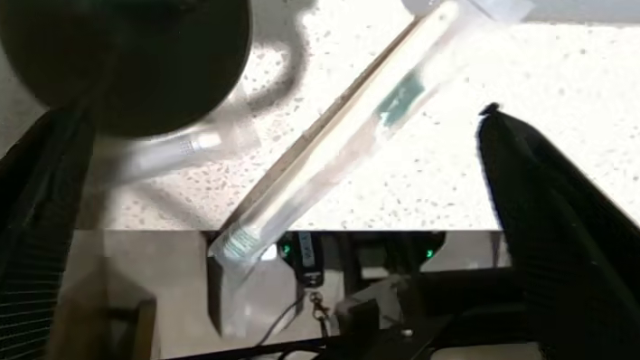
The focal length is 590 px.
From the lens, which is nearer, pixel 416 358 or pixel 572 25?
pixel 572 25

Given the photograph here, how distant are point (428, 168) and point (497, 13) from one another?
98 mm

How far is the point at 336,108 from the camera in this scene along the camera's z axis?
0.317m

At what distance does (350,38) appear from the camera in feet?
0.980

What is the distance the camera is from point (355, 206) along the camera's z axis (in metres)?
0.352

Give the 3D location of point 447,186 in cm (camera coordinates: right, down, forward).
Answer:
(7.2, 0.4, 35.5)

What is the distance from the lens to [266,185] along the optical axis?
332 millimetres

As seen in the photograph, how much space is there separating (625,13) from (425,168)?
12.7 cm

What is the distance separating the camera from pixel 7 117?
11.19 inches

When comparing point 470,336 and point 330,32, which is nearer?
point 330,32

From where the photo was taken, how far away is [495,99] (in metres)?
0.331

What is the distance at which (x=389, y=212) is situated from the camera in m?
0.358

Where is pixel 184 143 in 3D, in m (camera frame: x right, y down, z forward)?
(-0.071, -0.019, 0.299)

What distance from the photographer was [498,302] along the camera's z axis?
0.544 m

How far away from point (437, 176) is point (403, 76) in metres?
0.075

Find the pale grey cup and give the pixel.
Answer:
(122, 7)

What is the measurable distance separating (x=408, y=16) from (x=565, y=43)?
8.6 cm
